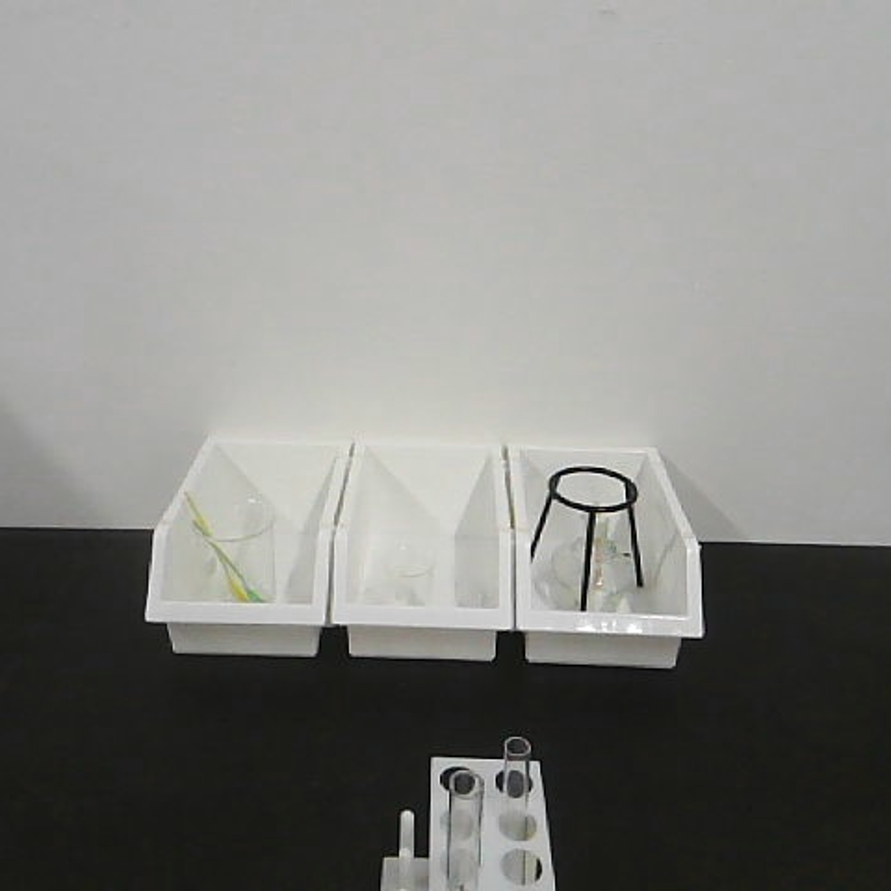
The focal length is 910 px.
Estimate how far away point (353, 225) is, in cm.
87.1
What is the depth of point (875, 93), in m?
0.81
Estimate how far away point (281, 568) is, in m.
0.93
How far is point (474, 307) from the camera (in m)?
0.90
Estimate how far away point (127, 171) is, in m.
0.86
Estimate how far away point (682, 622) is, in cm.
76.7
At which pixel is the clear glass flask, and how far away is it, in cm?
(611, 563), 86.1 cm
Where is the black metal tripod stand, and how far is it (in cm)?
(632, 487), 93.8 cm
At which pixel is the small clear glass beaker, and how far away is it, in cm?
(409, 568), 92.6 cm
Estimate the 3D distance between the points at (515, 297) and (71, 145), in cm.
44.2
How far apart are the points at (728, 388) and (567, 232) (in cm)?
23.2
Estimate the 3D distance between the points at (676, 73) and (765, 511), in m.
0.46
